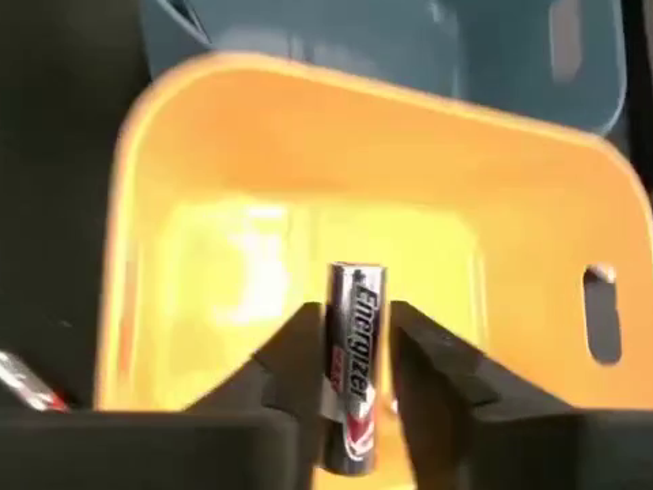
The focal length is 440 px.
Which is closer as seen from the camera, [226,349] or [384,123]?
[384,123]

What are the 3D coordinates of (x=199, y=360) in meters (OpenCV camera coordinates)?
(-0.070, 0.063, 0.238)

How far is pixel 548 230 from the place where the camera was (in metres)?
0.285

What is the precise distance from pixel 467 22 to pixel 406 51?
53 millimetres

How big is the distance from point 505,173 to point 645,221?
77 mm

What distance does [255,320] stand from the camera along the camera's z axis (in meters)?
0.255

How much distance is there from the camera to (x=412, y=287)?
0.299 metres

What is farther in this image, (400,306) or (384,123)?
(384,123)

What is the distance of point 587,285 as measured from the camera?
10.55 inches

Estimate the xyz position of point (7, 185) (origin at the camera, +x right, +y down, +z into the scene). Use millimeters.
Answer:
(-176, -33, 233)

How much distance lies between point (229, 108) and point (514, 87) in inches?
8.79

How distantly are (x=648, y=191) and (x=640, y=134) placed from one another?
0.062 metres

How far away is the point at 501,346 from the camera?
31.4 centimetres

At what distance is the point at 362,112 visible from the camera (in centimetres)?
19.4

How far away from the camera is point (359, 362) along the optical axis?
0.093 m

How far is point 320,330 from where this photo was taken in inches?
3.45

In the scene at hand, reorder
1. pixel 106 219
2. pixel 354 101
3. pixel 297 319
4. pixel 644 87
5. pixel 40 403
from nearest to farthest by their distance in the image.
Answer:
pixel 297 319, pixel 354 101, pixel 40 403, pixel 106 219, pixel 644 87
